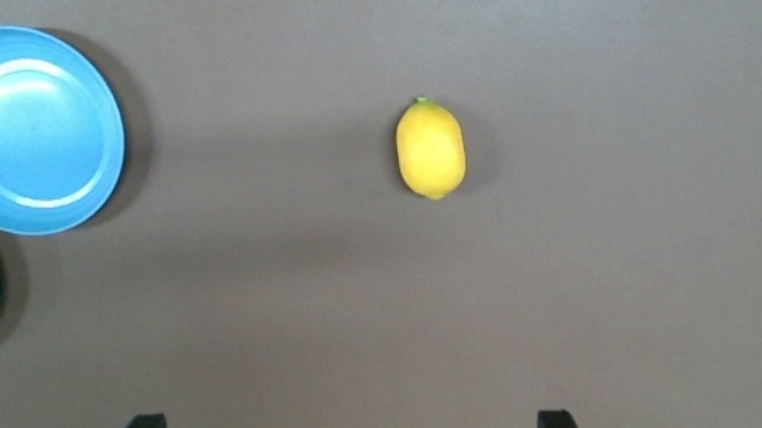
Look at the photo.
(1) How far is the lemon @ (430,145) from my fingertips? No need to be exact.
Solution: Close to 39 centimeters.
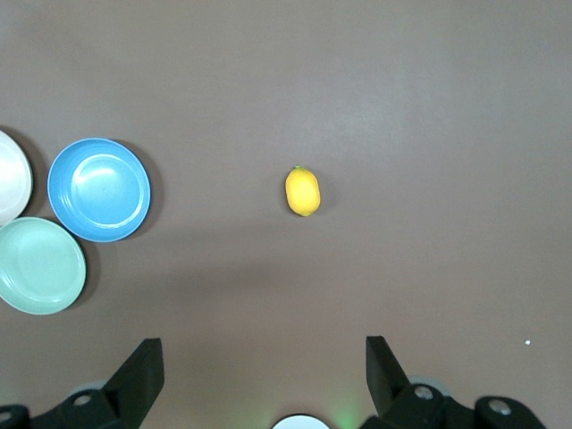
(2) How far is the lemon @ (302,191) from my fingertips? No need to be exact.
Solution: Close to 45 centimeters.
